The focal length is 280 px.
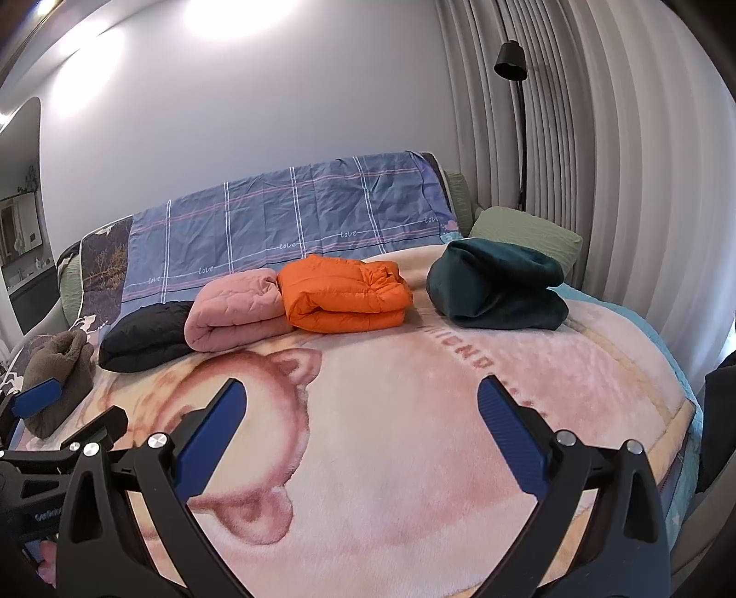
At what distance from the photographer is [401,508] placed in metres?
0.19

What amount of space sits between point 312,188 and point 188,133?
0.73m

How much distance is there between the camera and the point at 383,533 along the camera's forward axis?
0.17 m

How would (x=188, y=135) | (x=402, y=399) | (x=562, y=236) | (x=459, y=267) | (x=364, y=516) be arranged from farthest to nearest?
(x=188, y=135), (x=562, y=236), (x=459, y=267), (x=402, y=399), (x=364, y=516)

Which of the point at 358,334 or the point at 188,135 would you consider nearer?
the point at 358,334

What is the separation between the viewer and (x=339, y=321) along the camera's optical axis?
17.11 inches

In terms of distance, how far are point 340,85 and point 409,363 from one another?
1385 mm

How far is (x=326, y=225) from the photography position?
108.6 cm

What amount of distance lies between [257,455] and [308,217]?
38.41 inches

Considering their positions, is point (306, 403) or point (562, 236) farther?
point (562, 236)

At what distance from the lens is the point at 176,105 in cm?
90.4

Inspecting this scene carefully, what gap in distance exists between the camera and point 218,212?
40.59 inches

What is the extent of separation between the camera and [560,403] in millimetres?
247

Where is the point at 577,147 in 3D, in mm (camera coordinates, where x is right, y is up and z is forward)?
(747, 550, 677)

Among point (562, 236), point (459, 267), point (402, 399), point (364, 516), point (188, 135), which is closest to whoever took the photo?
point (364, 516)

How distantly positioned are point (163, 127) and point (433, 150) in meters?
1.44

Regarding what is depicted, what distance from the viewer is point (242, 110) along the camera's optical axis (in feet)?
3.35

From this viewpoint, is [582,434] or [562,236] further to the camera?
[562,236]

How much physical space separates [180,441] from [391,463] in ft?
0.71

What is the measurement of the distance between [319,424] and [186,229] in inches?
43.50

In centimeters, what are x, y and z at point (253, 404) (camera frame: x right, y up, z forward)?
(-14.7, -13.2, 32.8)

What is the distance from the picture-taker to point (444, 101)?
125.3 cm

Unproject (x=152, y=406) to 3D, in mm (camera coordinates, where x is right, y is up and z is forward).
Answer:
(-326, -159, 316)
